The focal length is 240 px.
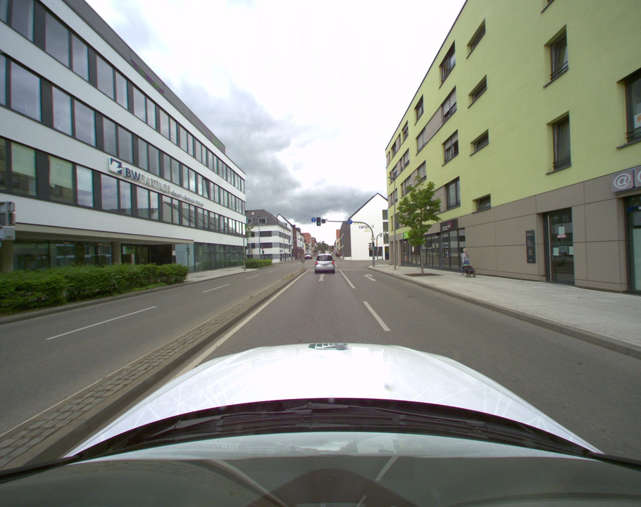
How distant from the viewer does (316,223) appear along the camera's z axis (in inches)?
1149

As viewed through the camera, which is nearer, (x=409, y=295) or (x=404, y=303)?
(x=404, y=303)

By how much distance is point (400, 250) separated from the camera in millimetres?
29002

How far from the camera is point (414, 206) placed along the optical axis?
15.4 meters

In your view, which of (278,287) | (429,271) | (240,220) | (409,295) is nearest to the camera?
(409,295)

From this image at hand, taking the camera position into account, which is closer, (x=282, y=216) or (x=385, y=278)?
(x=385, y=278)

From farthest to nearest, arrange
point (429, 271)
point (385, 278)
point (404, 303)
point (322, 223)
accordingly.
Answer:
point (322, 223)
point (429, 271)
point (385, 278)
point (404, 303)

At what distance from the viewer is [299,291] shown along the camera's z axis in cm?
998

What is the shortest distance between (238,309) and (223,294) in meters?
4.00

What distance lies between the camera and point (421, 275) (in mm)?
14154

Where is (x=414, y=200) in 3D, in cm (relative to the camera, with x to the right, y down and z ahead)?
(565, -325, 1520)

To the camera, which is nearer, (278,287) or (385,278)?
(278,287)

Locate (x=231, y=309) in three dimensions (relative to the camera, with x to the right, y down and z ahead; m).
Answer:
(-2.35, 1.43, 6.05)

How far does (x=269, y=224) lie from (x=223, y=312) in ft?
177

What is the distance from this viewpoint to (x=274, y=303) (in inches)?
295

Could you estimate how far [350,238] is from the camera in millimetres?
58745

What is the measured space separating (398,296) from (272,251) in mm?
51941

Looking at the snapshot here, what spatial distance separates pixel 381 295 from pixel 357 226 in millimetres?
50763

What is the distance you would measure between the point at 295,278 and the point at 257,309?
8.60 meters

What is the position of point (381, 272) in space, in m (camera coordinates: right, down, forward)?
(4.46, 1.64, 19.07)

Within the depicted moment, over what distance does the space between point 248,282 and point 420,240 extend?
35.5 feet

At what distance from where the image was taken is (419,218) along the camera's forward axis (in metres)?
15.1

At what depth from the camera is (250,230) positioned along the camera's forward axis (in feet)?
154
